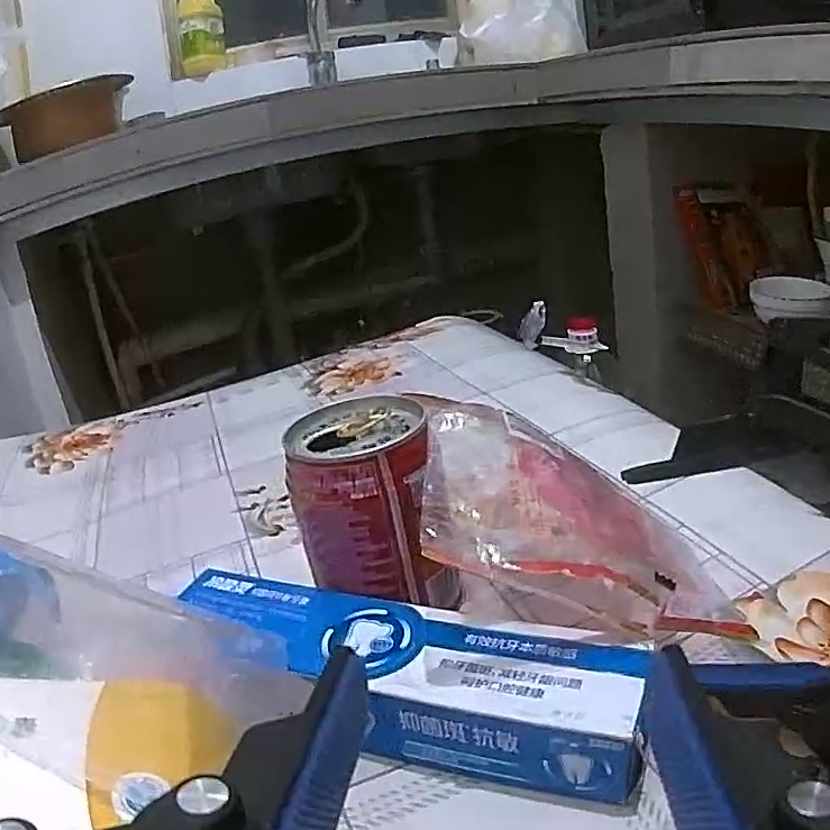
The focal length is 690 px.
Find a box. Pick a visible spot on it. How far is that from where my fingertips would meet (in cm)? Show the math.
Where the fingertips would meet: at (496, 676), depth ≈ 13.1 cm
Box: at (511, 704), depth ≈ 20.3 cm
Forward = object depth − fingertip depth = 20.3 − 13.1 = 7.2 cm
Right of the fingertips ≈ 0.5 cm
Down from the fingertips ≈ 2.8 cm
Total distance = √(forward² + right² + down²) = √(7.2² + 0.5² + 2.8²) = 7.7 cm
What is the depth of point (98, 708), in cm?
15.8
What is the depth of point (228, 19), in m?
1.209
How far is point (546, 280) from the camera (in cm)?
152.3
